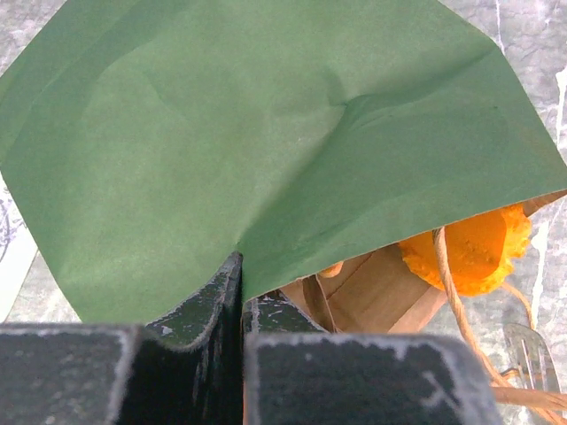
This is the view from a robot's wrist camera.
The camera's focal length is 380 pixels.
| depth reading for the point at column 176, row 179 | 18.6 cm |
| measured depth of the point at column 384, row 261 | 25.2 cm |
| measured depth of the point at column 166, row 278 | 17.6 cm |
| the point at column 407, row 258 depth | 24.3 cm |
